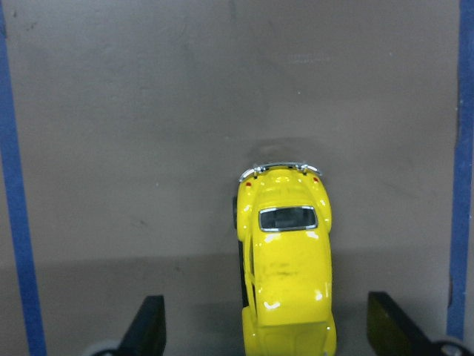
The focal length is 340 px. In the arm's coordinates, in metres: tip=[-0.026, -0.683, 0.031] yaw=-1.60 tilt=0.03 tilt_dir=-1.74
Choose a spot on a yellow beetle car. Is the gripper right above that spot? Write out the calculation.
Yellow beetle car: pixel (282, 205)
Where the gripper would land: (264, 304)
Error right in the picture ≈ 0.009 m
Error up in the picture ≈ 0.046 m
Picture right, in the arm's axes = (cos(yaw), sin(yaw)) = (cos(-1.60), sin(-1.60)) = (-0.029, -1.000)
Picture up, in the arm's axes = (-sin(yaw), cos(yaw)) = (1.000, -0.029)
Move = error right × picture right + error up × picture up = 0.009 × (-0.029, -1.000) + 0.046 × (1.000, -0.029) = (0.046, -0.010) m
Target = tip + move = (-0.026, -0.683) + (0.046, -0.010) = (0.020, -0.693) m
Distance to move = √(0.046² + (-0.010)²) = 0.047 m
Lined up (within 0.02 m)? 0.047 ≥ 0.02, so no
